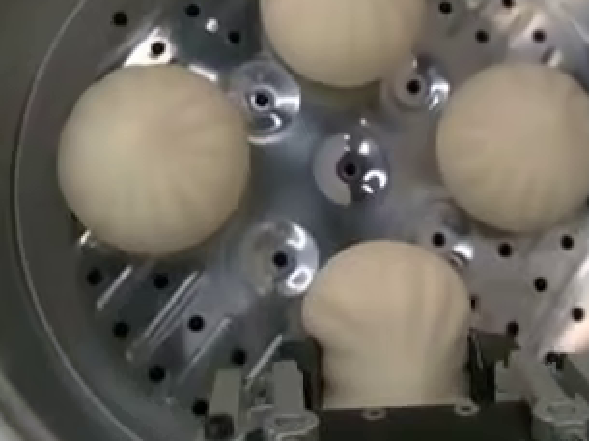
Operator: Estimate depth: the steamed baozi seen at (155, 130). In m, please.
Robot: I'd say 0.235 m.
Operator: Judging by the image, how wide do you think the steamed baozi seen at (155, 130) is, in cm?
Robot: Around 7.2 cm, I'd say.
